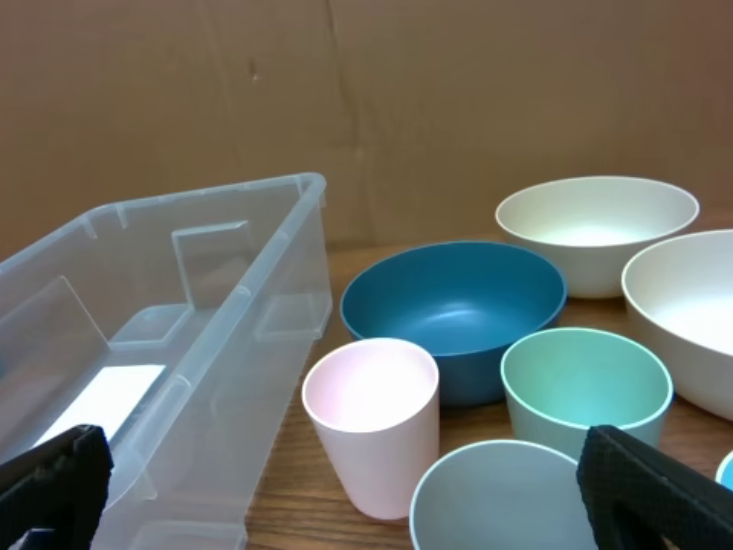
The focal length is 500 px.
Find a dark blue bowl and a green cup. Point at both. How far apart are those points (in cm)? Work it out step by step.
Dark blue bowl: pixel (458, 297), depth ≈ 45.4 cm
Green cup: pixel (584, 379), depth ≈ 27.8 cm
Difference across the image ≈ 4.7 cm
Depth difference = 45.4 − 27.8 = 17.6 cm
Total distance = √(difference across the image² + depth difference²) = √(4.7² + 17.6²) = 18.2 cm
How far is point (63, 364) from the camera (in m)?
0.473
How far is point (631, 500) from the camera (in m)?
0.079
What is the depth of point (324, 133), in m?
0.589
